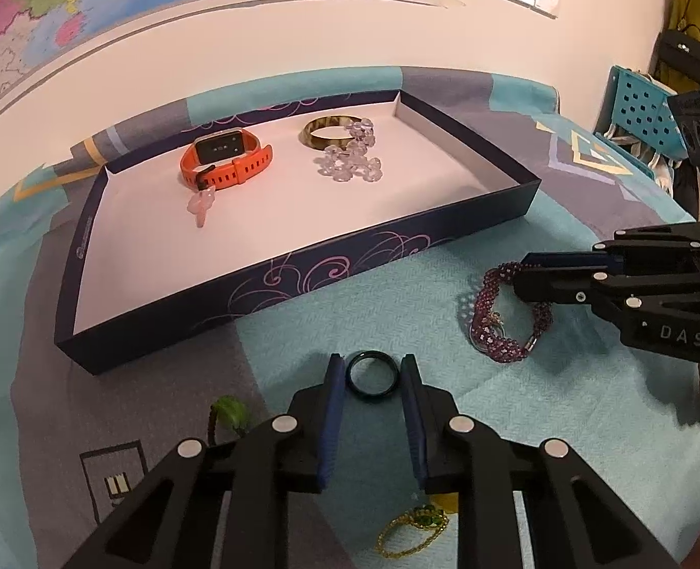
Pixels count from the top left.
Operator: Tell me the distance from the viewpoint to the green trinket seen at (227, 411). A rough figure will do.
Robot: 4 inches.
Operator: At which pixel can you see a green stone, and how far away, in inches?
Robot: (412, 526), 3 inches
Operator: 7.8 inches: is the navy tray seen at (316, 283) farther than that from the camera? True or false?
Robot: False.
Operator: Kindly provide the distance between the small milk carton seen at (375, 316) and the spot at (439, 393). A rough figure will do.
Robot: Small milk carton not visible.
